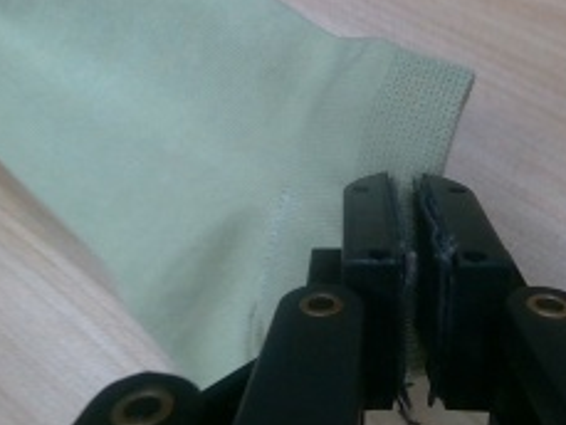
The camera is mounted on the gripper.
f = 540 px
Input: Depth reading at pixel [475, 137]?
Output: Approximately 15.0cm
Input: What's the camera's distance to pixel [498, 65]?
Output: Approximately 15.5cm
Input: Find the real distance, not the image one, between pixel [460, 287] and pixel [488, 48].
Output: Approximately 11.1cm
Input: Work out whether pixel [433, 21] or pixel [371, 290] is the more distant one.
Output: Pixel [433, 21]
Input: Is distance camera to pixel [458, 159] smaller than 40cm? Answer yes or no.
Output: Yes
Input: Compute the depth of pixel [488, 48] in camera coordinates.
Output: Approximately 15.7cm
